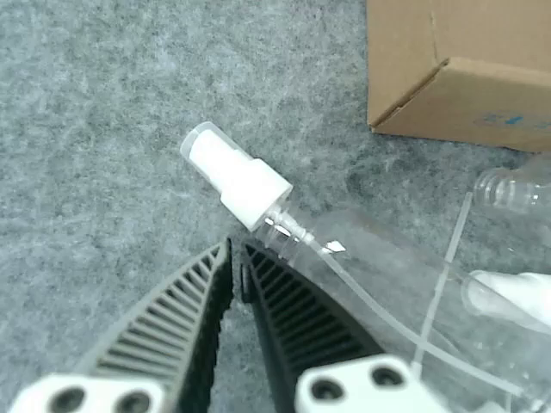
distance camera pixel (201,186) Pixel (201,186) is at a depth of 14.8 centimetres.
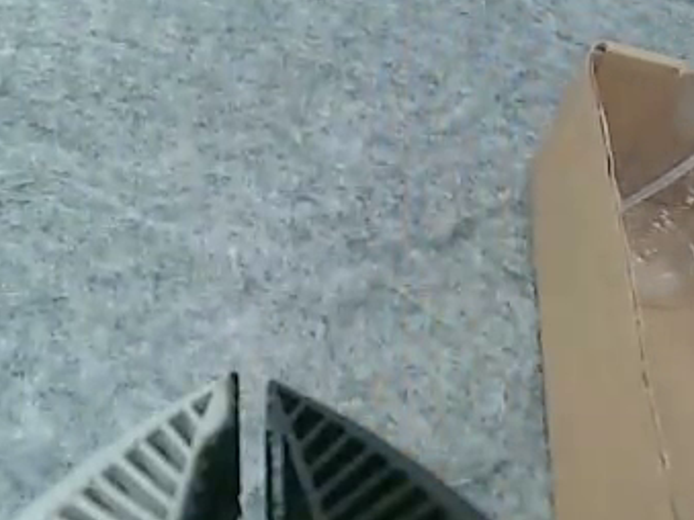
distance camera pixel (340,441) Pixel (340,441) is at a depth of 11.8 centimetres.
